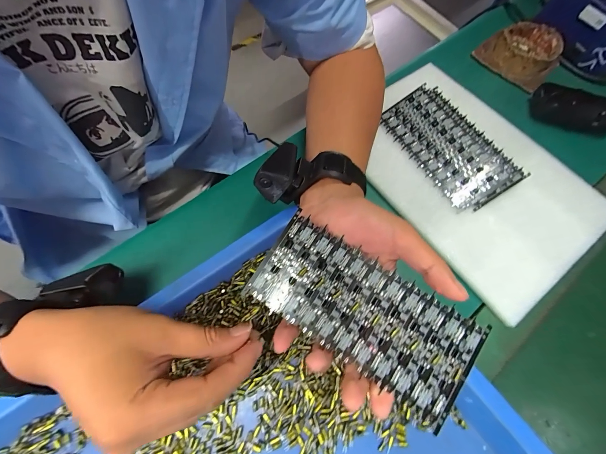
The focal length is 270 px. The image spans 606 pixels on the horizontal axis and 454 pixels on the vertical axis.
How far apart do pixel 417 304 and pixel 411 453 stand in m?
0.15

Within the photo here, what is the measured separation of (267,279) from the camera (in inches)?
8.62

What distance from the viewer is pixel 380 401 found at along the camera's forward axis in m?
0.19

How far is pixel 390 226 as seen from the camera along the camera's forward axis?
8.25 inches

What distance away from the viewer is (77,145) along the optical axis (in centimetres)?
24.6

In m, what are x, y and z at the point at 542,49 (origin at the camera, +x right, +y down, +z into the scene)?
(0.365, -0.269, 0.417)

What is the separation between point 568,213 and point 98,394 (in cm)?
46.8

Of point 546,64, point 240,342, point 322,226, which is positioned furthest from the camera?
point 546,64

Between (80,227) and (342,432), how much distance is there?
1.405ft

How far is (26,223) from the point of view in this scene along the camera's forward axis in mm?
361

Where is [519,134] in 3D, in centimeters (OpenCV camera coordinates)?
(31.8, -13.5, 40.3)

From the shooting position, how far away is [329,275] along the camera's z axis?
0.700 feet

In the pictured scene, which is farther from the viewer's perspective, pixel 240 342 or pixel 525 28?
pixel 525 28

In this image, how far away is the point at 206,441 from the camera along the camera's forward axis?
0.24 m

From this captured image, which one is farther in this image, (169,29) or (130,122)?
(130,122)

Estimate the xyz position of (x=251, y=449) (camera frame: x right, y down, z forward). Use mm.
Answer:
(-45, 191, 236)

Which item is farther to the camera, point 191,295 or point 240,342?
point 191,295

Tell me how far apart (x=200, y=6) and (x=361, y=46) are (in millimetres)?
196

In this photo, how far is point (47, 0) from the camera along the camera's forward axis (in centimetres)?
19.1

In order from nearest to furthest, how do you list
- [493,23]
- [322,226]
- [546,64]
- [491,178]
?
[322,226]
[491,178]
[546,64]
[493,23]

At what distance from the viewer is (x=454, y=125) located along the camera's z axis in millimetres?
341

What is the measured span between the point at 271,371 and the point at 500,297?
0.995ft

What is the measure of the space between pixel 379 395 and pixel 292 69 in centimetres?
149.0
